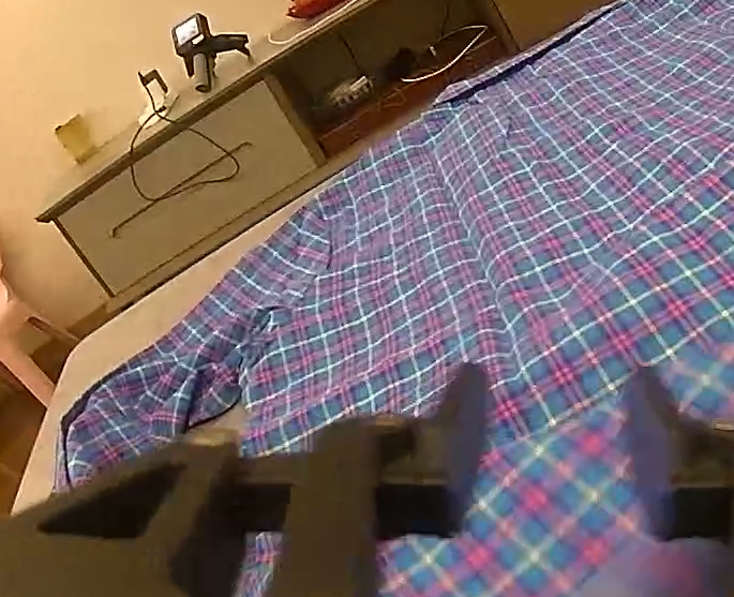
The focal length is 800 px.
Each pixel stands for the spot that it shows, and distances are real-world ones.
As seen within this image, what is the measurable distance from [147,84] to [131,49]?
140mm

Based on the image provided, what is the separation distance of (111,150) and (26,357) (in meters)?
0.619

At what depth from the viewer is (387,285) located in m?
0.485

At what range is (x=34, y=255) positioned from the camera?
2132 millimetres

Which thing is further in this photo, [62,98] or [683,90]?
[62,98]

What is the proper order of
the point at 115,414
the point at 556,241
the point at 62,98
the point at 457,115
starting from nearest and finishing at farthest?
the point at 556,241 < the point at 115,414 < the point at 457,115 < the point at 62,98

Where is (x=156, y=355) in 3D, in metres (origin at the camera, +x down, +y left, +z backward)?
(0.045, 0.162, -0.600)

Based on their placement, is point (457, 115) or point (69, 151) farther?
point (69, 151)

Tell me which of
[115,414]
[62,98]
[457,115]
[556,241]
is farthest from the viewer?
[62,98]

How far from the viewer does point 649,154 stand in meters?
0.434

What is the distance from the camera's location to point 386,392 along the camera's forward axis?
1.319 feet

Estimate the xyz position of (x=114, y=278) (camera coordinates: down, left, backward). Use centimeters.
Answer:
(-3.5, 59.4, -181.1)

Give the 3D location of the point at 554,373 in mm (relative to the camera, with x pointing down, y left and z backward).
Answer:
(33, -81, -344)

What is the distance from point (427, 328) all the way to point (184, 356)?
0.627 ft

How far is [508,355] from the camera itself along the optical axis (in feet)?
1.226

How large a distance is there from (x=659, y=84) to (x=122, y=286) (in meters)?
1.532

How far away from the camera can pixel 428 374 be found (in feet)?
1.308

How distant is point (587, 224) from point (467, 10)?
57.53 inches

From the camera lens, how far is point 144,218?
68.79 inches

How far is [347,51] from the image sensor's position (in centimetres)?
179.2

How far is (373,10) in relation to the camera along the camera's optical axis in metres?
1.723

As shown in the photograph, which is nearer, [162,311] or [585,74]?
[585,74]

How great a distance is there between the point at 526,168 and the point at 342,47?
1.370m
